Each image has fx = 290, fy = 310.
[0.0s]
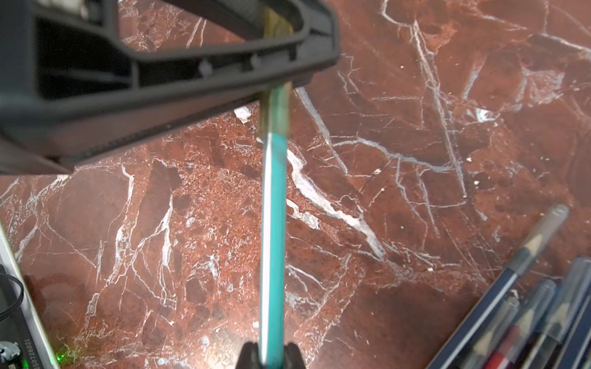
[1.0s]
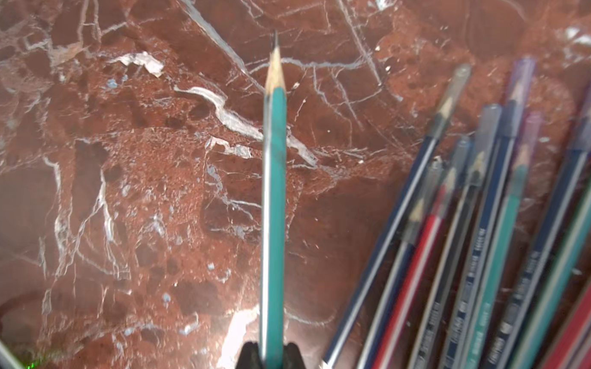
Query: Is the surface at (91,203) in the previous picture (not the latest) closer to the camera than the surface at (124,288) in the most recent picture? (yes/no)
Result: No
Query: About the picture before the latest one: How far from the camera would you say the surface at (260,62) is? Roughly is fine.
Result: 70 millimetres
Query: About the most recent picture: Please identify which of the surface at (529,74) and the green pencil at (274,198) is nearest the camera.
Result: The green pencil at (274,198)
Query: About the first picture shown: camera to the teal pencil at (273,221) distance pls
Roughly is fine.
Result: 87 millimetres
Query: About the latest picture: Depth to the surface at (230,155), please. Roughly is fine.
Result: 202 millimetres
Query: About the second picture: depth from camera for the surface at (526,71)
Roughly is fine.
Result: 177 millimetres
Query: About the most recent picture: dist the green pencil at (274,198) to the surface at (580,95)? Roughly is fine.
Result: 194 millimetres
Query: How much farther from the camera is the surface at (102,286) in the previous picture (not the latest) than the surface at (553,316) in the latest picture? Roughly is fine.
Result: 61 millimetres
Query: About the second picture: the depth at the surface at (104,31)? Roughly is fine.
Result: 243 millimetres
